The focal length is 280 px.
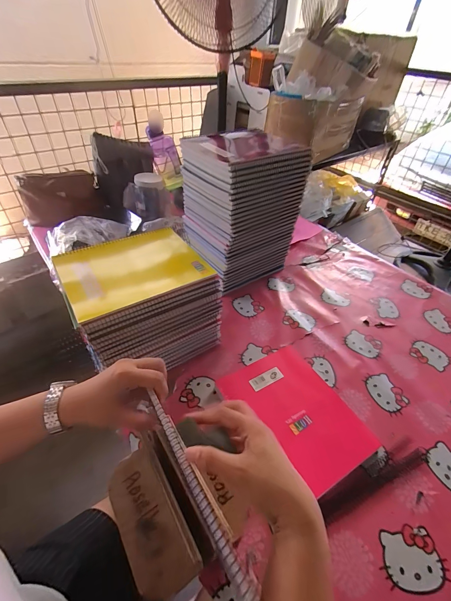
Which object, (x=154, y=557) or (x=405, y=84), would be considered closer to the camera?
(x=154, y=557)

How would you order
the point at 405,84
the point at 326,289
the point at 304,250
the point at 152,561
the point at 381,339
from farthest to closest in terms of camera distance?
the point at 405,84
the point at 304,250
the point at 326,289
the point at 381,339
the point at 152,561

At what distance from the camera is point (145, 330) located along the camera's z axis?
499mm

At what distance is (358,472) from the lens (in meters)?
0.48

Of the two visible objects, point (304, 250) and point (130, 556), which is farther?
point (304, 250)

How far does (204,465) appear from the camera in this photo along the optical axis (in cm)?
27.5

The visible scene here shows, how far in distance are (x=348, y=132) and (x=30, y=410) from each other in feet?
4.86

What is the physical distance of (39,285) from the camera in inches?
43.58

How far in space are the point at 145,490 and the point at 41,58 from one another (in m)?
2.32

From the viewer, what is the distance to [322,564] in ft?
0.75

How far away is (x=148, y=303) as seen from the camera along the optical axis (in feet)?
1.55

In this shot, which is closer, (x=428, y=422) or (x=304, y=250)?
(x=428, y=422)

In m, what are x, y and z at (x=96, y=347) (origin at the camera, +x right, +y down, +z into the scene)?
(-0.212, 0.077, 0.459)

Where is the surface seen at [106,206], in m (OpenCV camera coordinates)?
(-0.444, -0.353, 1.048)

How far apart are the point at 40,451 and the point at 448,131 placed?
233.2 centimetres

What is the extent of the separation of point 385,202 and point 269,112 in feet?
3.52

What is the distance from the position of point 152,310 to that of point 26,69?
213.5 cm

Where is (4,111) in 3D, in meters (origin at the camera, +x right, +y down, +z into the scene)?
(-0.640, -0.547, 0.809)

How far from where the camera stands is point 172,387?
1.871ft

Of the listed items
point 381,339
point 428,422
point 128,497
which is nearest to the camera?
point 128,497

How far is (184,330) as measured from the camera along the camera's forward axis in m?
0.56

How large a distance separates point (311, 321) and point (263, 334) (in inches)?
5.39

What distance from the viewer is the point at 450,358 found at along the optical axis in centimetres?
66.2
